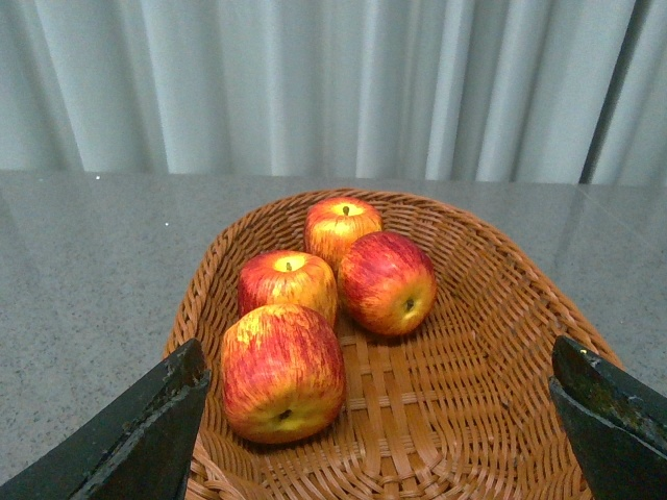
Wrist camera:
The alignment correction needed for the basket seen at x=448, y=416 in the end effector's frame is 6.1 cm to the right and 14.0 cm down.
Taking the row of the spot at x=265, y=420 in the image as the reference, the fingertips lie above it.
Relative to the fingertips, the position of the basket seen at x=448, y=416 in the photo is lower.
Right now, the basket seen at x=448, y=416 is 17.8 cm from the gripper tips.
